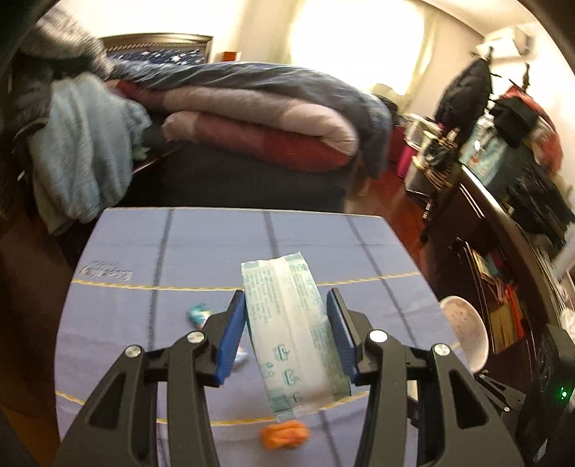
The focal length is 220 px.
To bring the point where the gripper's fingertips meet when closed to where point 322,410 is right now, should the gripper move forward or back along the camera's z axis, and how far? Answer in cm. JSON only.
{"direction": "forward", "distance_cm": 4.5}

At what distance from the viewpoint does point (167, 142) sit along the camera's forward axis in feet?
1.839

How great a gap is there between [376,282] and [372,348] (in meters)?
0.275

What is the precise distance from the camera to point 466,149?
39.43 inches

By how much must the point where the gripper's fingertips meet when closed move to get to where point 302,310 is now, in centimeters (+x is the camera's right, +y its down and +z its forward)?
(0.7, 0.3, -1.8)

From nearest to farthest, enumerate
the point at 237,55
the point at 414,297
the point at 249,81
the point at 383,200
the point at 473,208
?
the point at 414,297 → the point at 249,81 → the point at 473,208 → the point at 383,200 → the point at 237,55

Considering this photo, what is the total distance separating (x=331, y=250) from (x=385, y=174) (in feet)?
7.071

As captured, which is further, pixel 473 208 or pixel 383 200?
pixel 383 200

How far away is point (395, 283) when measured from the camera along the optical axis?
1.081 ft

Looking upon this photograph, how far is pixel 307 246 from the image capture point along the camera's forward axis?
346 mm

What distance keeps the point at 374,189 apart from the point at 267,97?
1577mm

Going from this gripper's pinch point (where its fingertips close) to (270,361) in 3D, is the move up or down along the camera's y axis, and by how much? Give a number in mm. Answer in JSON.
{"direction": "down", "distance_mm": 25}

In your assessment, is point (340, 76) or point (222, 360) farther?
point (340, 76)

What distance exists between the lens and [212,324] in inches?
3.33

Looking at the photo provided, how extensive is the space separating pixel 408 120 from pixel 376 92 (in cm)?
58.4

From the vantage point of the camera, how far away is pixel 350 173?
53.1cm

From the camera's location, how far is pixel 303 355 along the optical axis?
0.318 ft

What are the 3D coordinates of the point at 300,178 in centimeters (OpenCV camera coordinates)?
(2.9, -14.2, 51.2)

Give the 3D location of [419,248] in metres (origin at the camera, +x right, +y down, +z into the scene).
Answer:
(0.906, 0.066, 1.341)

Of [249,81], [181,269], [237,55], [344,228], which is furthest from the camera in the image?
[237,55]

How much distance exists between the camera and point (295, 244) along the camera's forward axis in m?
0.344

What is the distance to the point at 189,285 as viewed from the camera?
0.816ft

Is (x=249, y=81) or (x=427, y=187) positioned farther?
(x=427, y=187)

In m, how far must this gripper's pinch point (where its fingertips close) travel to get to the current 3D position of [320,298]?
0.021

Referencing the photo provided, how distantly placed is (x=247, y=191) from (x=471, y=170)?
1.240 metres

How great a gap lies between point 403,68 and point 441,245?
240.3 centimetres

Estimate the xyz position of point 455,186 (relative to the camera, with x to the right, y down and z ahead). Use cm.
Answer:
(105.4, -33.1, 107.6)
